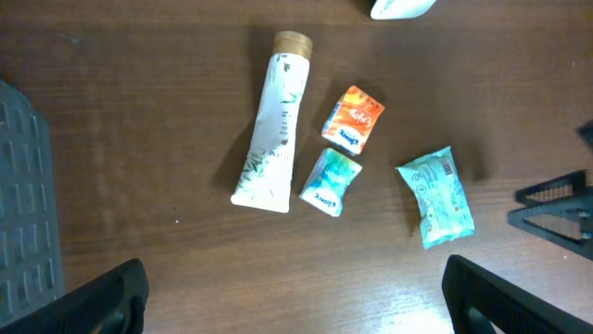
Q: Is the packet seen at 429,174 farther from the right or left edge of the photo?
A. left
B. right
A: A
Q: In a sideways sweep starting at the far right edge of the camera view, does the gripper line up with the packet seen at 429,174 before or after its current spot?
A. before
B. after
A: A
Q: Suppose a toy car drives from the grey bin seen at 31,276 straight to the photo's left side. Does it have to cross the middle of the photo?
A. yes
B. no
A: B
